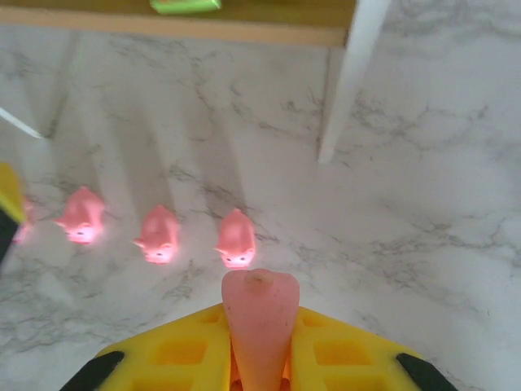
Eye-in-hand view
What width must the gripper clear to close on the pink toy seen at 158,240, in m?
0.035 m.
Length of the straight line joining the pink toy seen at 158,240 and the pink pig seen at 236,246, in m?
0.065 m.
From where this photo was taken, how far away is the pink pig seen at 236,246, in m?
0.259 m.
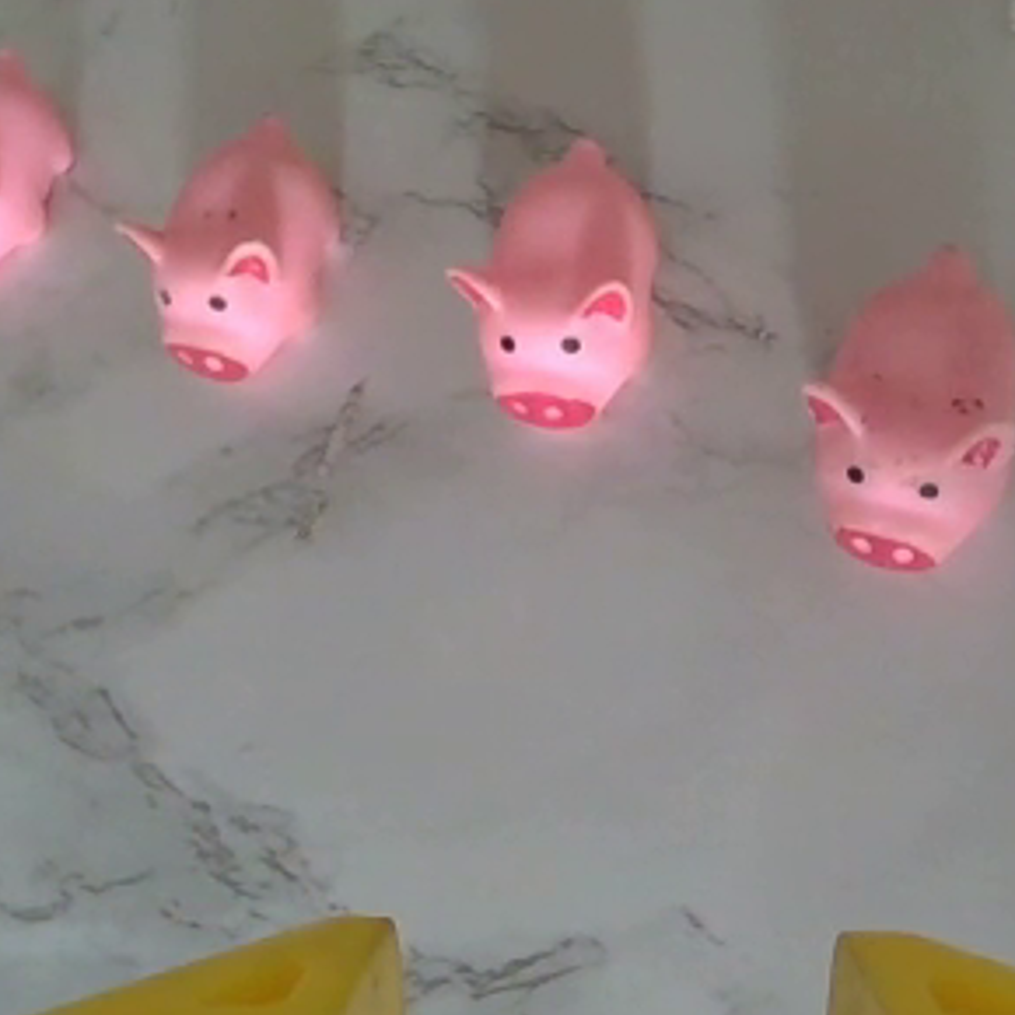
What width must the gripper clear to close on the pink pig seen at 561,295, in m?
0.038 m.
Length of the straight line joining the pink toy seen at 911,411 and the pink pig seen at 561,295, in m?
0.063 m.
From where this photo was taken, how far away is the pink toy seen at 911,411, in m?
0.209 m.
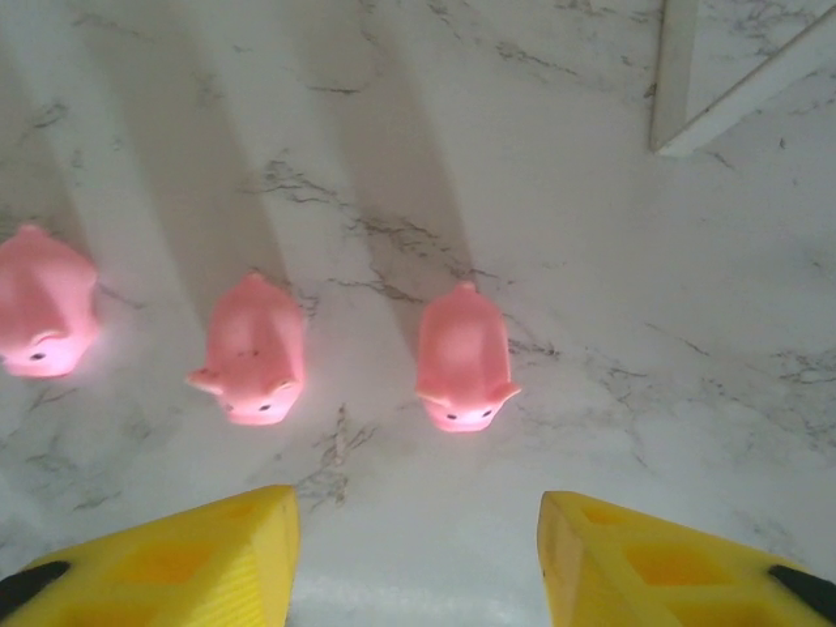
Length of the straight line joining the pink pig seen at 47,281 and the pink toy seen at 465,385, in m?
0.135 m.
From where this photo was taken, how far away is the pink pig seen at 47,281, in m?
0.160 m.
